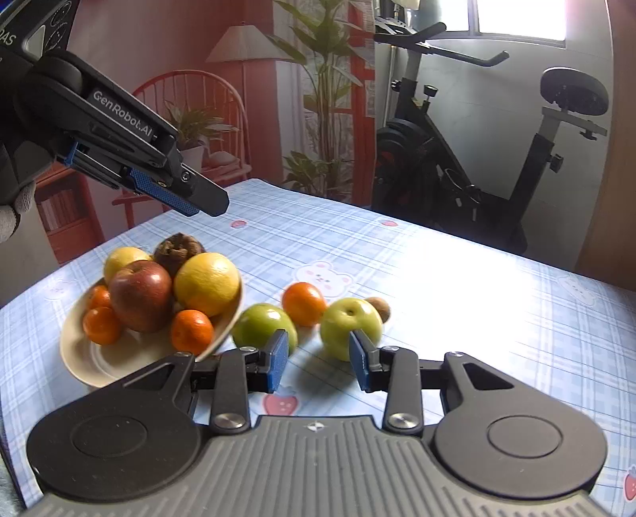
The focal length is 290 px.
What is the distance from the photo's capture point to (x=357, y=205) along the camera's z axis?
118.1 cm

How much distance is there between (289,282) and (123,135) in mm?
233

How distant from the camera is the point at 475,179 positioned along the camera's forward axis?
111.8cm

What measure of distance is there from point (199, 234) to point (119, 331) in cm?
23.3

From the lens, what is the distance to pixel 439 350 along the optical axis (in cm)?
22.2

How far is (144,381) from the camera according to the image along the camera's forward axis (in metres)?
0.069

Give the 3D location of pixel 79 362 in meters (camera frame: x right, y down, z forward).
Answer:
(-0.193, 0.085, 0.184)

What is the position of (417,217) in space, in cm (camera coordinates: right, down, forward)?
(39.9, -16.4, 108.3)

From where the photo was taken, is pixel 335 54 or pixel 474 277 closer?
pixel 474 277

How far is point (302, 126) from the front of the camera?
0.924 meters

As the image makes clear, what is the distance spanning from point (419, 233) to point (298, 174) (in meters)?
0.689

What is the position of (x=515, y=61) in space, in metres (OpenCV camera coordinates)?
(0.751, -0.737, 0.724)

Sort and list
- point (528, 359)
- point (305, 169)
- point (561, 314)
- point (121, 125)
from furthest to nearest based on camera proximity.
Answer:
point (305, 169) > point (561, 314) > point (528, 359) > point (121, 125)

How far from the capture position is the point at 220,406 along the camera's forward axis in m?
0.062

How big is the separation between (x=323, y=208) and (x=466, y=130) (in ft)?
3.272

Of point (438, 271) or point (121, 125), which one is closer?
point (121, 125)

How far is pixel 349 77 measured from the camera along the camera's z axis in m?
0.901

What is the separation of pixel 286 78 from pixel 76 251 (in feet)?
2.813

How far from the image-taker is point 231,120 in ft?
2.660

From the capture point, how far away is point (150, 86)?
2.116ft

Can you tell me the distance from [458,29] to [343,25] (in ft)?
2.373

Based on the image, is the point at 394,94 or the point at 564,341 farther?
the point at 394,94

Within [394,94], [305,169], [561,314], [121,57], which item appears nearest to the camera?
[561,314]
